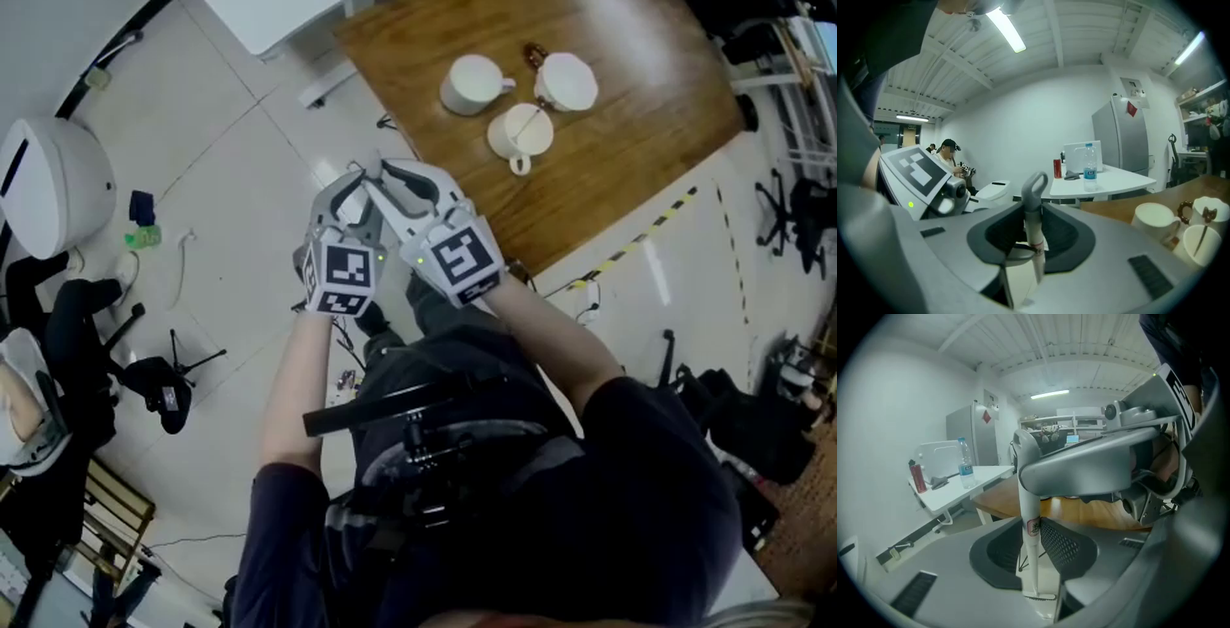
how far away is point column 969, row 182 from the camera in this shot
No need to be exact. I'd say 2.2 m.
how far away is point column 1102, row 126 from the camera in this shot
No need to be exact. I'd say 1.0 m.
how far away is point column 1062, row 167 from the camera in this shot
No need to be exact. I'd say 1.1 m.
